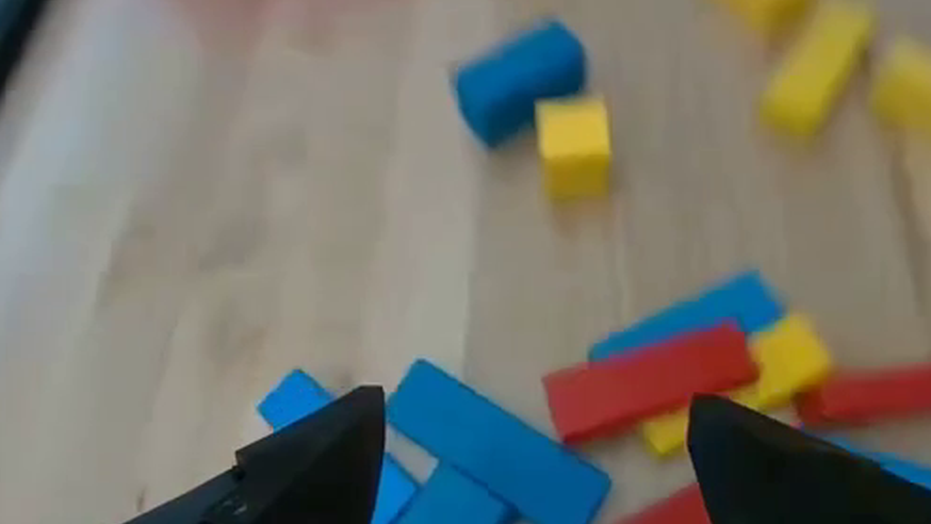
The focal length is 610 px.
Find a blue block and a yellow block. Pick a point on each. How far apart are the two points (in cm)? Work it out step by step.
Blue block: at (536, 475), depth ~ 22.7 cm
Yellow block: at (813, 76), depth ~ 28.4 cm
Difference in the image plane ~ 21.8 cm
Depth difference = 28.4 - 22.7 = 5.7 cm
Straight-line distance = sqrt(difference in the image plane**2 + depth difference**2) = sqrt(21.8**2 + 5.7**2) = 22.5 cm
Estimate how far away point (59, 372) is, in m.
0.287
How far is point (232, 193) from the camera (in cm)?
31.8
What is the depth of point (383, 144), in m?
0.319
